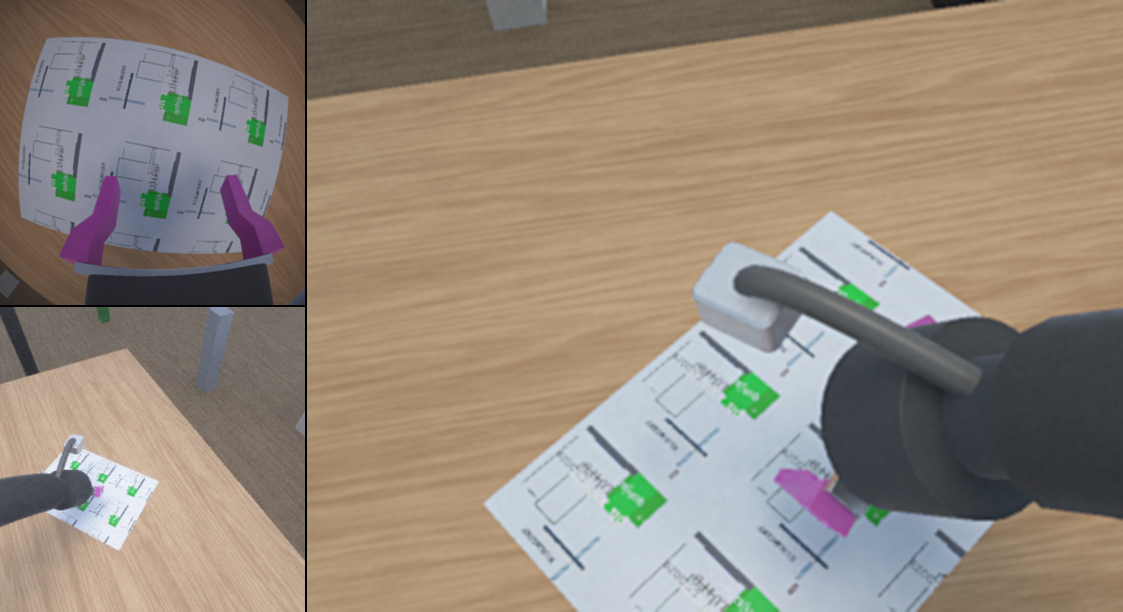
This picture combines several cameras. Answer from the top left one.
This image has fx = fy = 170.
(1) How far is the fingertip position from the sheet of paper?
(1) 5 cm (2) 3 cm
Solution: 1
